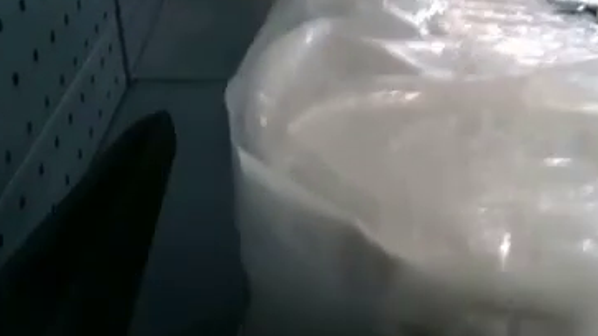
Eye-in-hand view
Pixel (188, 162) from pixel (206, 126), distance?
A: 0.8 inches B: 2.0 inches C: 0.5 inches D: 1.2 inches
Answer:
B: 2.0 inches
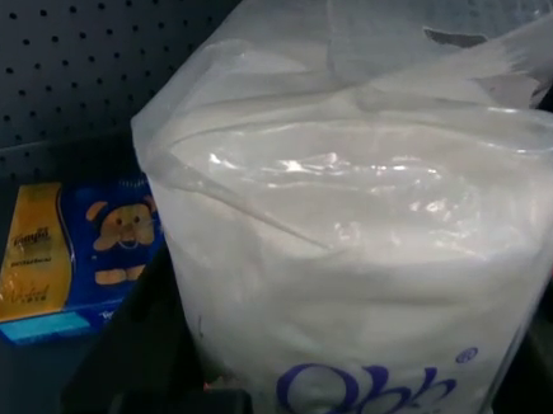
Pixel (102, 313) from pixel (57, 42), distance?
A: 32.1 inches B: 18.3 inches C: 10.5 inches
Answer:
C: 10.5 inches
